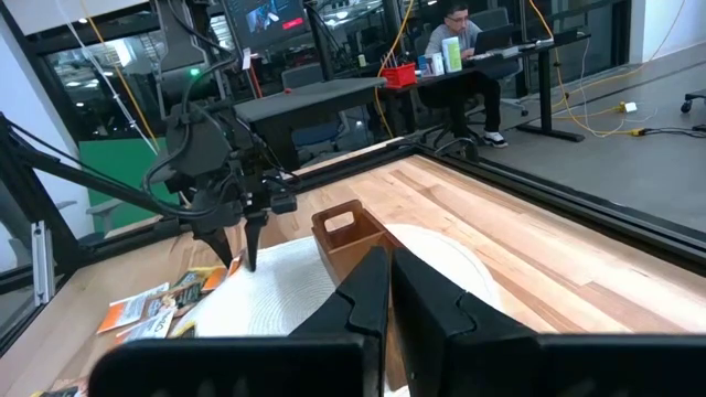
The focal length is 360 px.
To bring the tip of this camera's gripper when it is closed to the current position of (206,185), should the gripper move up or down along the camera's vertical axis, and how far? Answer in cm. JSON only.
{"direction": "up", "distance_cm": 3.5}

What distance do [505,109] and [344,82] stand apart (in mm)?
3593

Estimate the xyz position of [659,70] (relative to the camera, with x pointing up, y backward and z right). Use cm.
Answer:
(162.6, -441.1, 373.9)

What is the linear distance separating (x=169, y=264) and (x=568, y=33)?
3.204 m

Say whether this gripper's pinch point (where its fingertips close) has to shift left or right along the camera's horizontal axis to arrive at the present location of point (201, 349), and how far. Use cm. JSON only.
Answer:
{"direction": "left", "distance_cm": 2.6}

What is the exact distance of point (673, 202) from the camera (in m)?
1.947

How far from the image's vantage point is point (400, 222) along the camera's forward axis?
54.1cm

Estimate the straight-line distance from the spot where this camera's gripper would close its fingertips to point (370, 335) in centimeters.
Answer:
5.4

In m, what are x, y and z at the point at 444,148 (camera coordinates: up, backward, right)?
(0.105, -0.727, 0.172)

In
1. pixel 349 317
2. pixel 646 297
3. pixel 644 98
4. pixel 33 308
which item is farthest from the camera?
pixel 644 98

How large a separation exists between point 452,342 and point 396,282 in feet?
0.106

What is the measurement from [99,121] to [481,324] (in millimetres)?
4222

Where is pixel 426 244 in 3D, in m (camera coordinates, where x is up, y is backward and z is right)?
(-0.058, -0.468, 0.087)

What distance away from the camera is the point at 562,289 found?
0.338 metres

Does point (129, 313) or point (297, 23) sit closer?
point (129, 313)

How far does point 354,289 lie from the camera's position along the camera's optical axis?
74 millimetres

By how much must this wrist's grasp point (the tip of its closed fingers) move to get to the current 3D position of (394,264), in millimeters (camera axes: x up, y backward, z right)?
(2, 19, -2)

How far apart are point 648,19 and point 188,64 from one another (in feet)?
19.492

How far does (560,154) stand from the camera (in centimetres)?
288.3

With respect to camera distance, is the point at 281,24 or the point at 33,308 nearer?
the point at 33,308

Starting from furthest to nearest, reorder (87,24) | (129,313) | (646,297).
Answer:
1. (87,24)
2. (129,313)
3. (646,297)

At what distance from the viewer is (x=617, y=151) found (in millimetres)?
2690

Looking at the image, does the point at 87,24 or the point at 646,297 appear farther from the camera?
the point at 87,24

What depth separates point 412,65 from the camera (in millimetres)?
2503

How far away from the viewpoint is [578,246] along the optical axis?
1.279 ft

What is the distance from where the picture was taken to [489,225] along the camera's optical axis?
1.548 feet

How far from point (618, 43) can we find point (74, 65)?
6.250 m
